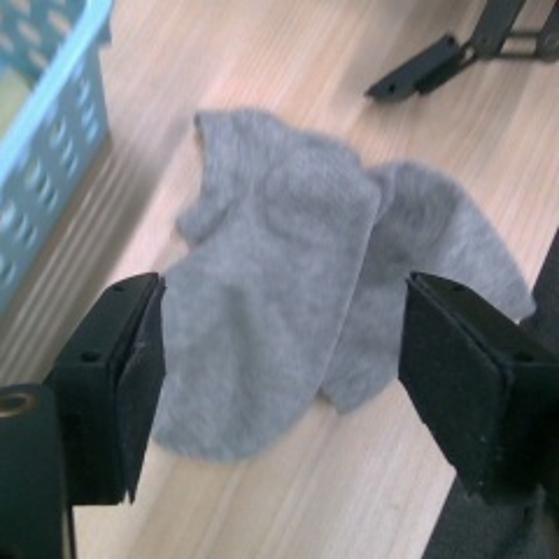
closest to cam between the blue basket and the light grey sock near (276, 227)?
the blue basket
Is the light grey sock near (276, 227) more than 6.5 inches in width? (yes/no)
no
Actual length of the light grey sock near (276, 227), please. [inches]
5.5 inches
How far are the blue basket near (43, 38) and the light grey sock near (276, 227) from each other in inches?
4.4 inches
